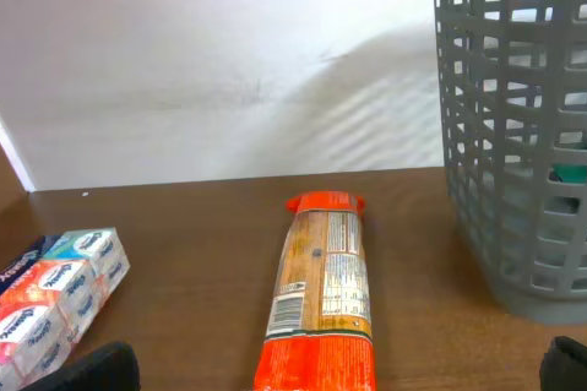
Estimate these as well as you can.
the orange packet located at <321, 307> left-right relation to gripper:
Left
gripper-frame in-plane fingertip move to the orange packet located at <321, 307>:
2.1 cm left, then 12.4 cm down
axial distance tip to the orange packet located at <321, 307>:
17.9 cm
